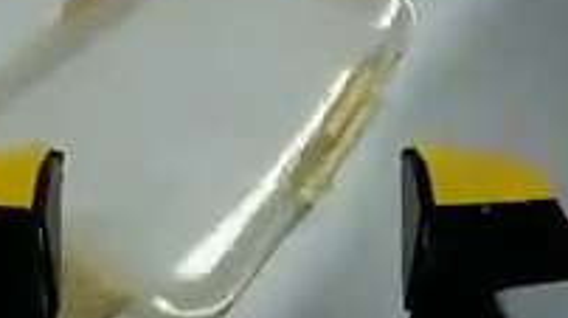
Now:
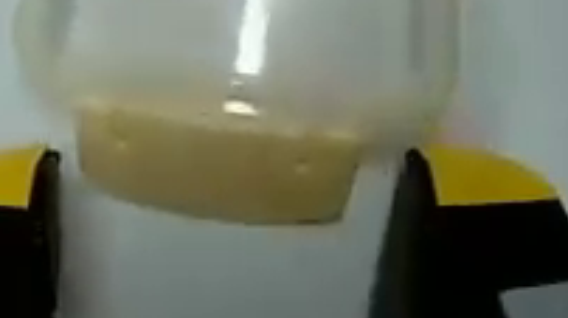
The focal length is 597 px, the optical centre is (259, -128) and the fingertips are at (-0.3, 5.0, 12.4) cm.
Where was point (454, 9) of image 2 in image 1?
[263, 261]
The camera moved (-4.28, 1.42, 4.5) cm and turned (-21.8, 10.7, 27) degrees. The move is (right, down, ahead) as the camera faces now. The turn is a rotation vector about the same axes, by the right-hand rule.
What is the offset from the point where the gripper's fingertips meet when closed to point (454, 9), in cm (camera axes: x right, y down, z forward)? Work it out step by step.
Match in image 1: (263, 261)
Lens distortion: too large to triangulate
Depth ≈ 15.1 cm
Right of the camera ≈ 5.2 cm
Down from the camera ≈ 3.7 cm
Offset = (right, down, depth) - fingertips = (5.2, 3.7, 15.1) - (-0.3, 5.0, 12.4) = (5.5, -1.3, 2.7) cm
Between the fingers? no
